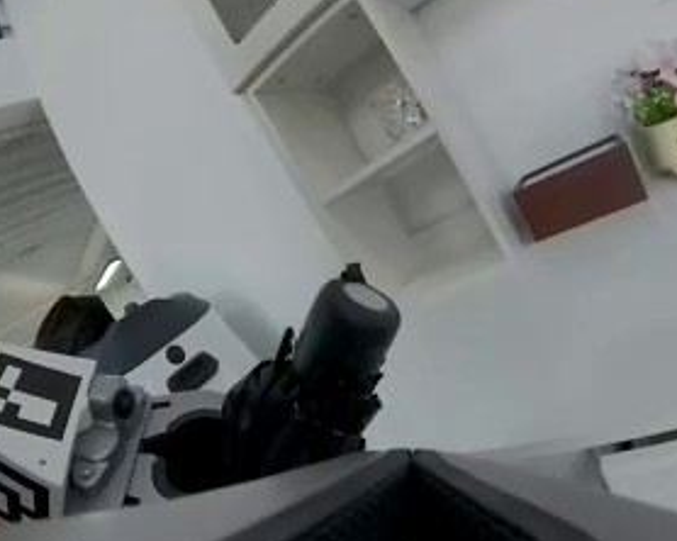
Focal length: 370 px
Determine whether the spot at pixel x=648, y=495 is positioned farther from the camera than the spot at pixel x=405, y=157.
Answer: No.
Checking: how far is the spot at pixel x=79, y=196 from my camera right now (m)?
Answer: It's roughly 3.388 m from the lens.
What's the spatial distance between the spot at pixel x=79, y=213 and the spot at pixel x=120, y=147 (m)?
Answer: Close to 3.055 m.
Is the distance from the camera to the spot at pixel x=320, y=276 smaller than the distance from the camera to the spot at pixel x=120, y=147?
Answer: Yes.
